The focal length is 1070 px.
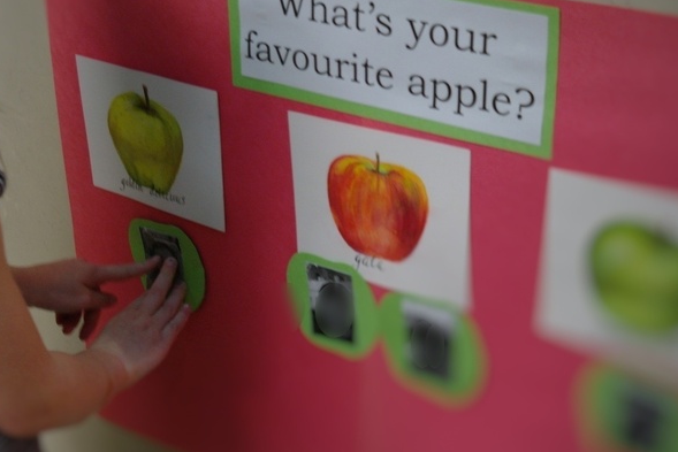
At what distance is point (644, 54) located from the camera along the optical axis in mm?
546

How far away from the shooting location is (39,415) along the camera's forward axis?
0.78m

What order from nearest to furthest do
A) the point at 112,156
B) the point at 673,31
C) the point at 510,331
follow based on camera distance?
the point at 673,31 → the point at 510,331 → the point at 112,156

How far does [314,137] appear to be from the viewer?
68 centimetres

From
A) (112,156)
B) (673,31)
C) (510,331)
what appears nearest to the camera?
(673,31)

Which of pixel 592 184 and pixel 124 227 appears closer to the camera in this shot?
pixel 592 184

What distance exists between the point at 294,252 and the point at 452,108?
0.17 m

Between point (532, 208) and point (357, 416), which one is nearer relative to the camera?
point (532, 208)

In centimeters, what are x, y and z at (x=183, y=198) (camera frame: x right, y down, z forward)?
(-11, -2, 76)

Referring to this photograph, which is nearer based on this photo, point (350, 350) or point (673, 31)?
point (673, 31)

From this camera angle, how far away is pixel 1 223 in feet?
2.55

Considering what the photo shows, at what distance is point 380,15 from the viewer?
0.62 meters

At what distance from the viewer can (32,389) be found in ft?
2.50

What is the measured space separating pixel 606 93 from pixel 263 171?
241 mm

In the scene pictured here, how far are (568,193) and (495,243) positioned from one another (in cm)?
6

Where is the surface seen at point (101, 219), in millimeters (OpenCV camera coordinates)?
(-180, -5, 807)

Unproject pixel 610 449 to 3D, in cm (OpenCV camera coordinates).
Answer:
(16, 13, 63)

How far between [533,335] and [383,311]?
0.37ft

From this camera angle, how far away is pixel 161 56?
0.71 m

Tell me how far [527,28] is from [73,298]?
45cm

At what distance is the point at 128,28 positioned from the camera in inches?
28.3

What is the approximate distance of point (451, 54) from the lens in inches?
23.7

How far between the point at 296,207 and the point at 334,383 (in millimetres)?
139
